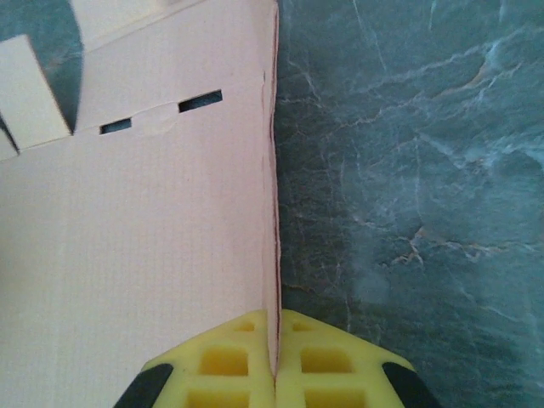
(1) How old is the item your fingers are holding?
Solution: I can't tell its age from a photo.
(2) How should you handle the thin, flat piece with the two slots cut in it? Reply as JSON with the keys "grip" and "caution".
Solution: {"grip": "pinch it lightly by its edge", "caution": "avoid squeezing hard or bending it, as it could crease or tear"}
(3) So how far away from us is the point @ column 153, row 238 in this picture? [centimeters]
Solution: 12.8cm
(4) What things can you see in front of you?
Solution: I can see a flat piece of cardboard with slots and flaps, a dark green veined surface, and my yellow gripper fingers.
